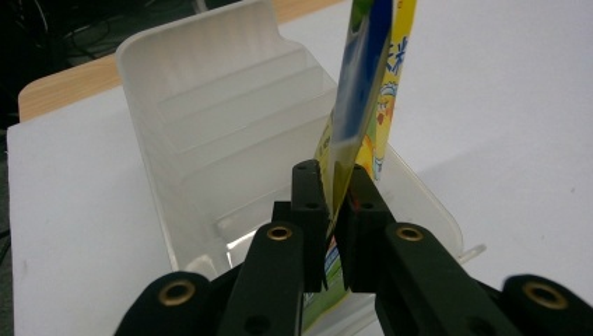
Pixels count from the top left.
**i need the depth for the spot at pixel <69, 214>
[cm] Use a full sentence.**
In this image, the depth of the spot at pixel <69, 214> is roughly 24.7 centimeters.

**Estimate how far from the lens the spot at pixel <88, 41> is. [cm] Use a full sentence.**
The distance between the lens and the spot at pixel <88, 41> is 144.9 centimeters.

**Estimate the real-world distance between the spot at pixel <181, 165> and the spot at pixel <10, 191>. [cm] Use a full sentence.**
The distance separating the spot at pixel <181, 165> and the spot at pixel <10, 191> is roughly 19.2 centimeters.

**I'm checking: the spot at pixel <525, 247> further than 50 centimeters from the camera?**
No

